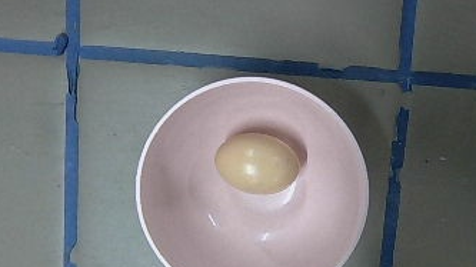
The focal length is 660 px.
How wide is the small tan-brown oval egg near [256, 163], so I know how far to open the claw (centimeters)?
About 5.6 cm
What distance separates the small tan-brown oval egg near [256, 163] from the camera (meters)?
About 0.445 m
